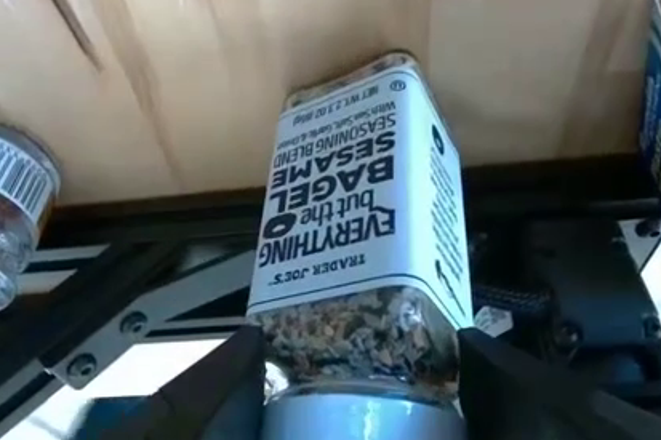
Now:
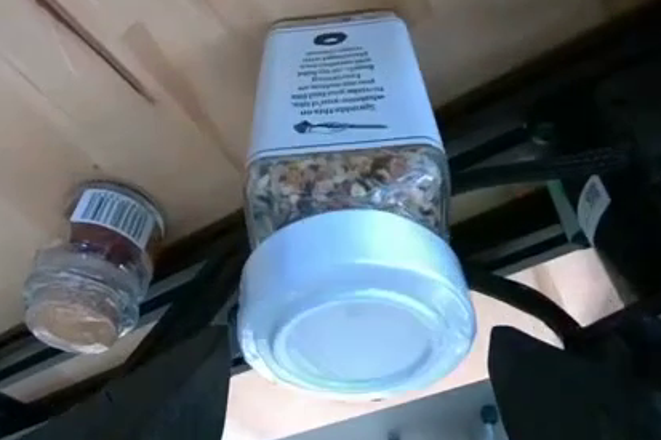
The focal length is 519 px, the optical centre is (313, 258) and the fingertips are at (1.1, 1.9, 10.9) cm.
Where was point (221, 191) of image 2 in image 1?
[143, 178]
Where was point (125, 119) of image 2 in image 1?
[57, 73]
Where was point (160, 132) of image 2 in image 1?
[95, 101]
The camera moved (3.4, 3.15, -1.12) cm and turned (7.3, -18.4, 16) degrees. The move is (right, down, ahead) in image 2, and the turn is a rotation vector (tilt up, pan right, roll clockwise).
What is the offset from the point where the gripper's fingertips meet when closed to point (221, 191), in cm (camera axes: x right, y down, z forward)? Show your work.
Match in image 1: (143, 178)
Lens distortion: small
With the camera's turn undone = (143, 178) rotated by (-7.3, 18.4, -16) degrees = (309, 271)
Shift in x = 309 − 221 = 88 px
Pixels from centre = 309 − 313 = -4 px
Depth = (focal length × move right − pixels from centre × move ahead) / shift = (519 × 3.4 − (-4) × (-1.12)) / 88 = (1764.6 − 4.48) / 88 = 1760.12 / 88 = 20.0 cm
Right of the camera = (x − centre x) × depth / focal length = (221 − 313) × 20.0 / 519 = -3.5 cm
Down from the camera = (y − centre y) × depth / focal length = (191 − 258) × 20.0 / 519 = -2.6 cm
From the fingertips = (right, down, depth) − fingertips = (-3.5, -2.6, 20.0) − (1.1, 1.9, 10.9) = (-4.6, -4.5, 9.1) cm
Would closing now pinch that exact spot? no
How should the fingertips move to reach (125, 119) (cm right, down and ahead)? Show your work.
Match in image 1: (57, 73)
Lens distortion: small
With the camera's turn undone = (57, 73) rotated by (-7.3, 18.4, -16) degrees = (218, 205)
Shift in x = 218 − 125 = 93 px
Pixels from centre = 218 − 313 = -95 px
Depth = (focal length × move right − pixels from centre × move ahead) / shift = (519 × 3.4 − (-95) × (-1.12)) / 93 = (1764.6 − 106.4) / 93 = 1658.2 / 93 = 17.8 cm
Right of the camera = (x − centre x) × depth / focal length = (125 − 313) × 17.8 / 519 = -6.4 cm
Down from the camera = (y − centre y) × depth / focal length = (119 − 258) × 17.8 / 519 = -4.8 cm
From the fingertips = (right, down, depth) − fingertips = (-6.4, -4.8, 17.8) − (1.1, 1.9, 10.9) = (-7.5, -6.7, 6.9) cm
Would closing now pinch that exact spot? no
